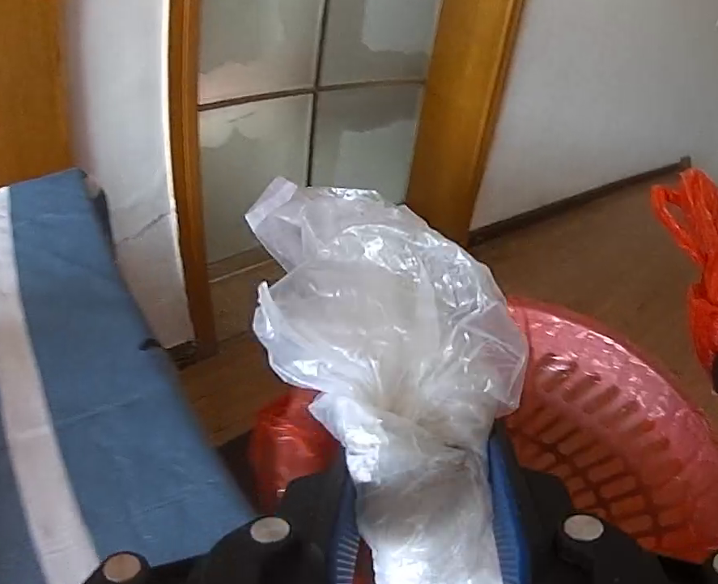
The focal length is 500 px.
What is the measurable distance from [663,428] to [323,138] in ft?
4.571

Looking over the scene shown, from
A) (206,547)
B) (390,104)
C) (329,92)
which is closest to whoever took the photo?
(206,547)

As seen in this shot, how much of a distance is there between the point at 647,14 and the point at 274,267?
1.937 meters

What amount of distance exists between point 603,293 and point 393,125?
0.996 metres

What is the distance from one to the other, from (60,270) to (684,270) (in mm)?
2379

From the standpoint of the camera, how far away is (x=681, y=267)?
1.986 m

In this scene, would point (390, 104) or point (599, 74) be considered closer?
point (390, 104)

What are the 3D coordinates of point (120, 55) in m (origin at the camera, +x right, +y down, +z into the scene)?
(-0.440, -0.422, 0.748)

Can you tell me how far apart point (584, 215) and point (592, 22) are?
3.277 ft

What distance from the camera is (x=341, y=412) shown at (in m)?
0.106

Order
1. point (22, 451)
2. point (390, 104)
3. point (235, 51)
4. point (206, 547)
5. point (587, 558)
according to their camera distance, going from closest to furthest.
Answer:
point (587, 558) → point (206, 547) → point (22, 451) → point (235, 51) → point (390, 104)

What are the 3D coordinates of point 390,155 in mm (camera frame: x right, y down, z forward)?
(105, -488, 1729)

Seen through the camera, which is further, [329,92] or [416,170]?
[416,170]

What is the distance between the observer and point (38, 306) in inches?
11.54

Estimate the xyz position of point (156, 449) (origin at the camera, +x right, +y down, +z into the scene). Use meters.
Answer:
(-0.102, 0.075, 0.223)

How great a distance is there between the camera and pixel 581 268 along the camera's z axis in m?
1.841

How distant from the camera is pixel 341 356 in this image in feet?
0.362

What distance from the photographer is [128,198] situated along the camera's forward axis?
0.920m

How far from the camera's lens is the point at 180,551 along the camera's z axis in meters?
0.183

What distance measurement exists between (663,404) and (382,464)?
0.291m

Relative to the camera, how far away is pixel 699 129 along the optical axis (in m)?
2.914

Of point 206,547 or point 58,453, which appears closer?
point 206,547

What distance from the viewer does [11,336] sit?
26.8 centimetres
